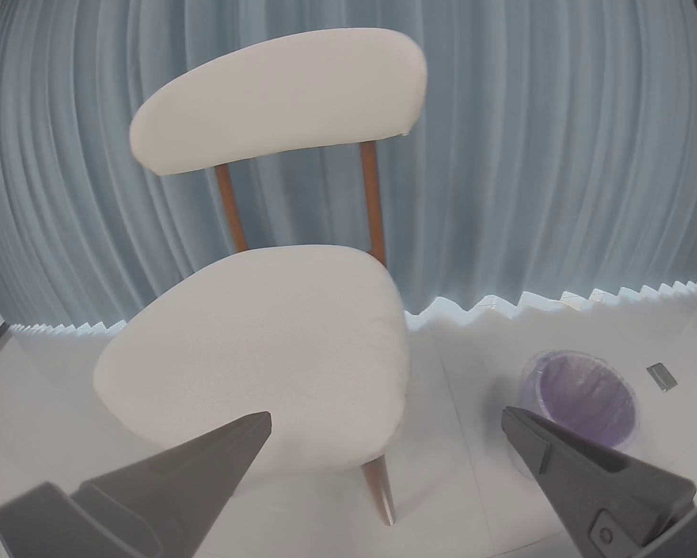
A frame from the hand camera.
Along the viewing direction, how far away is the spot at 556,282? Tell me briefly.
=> 790 millimetres, roughly.
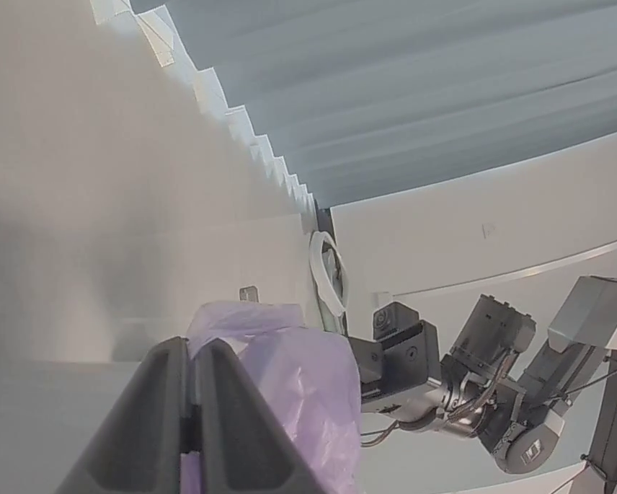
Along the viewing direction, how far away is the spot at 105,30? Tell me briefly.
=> 407 millimetres, roughly.
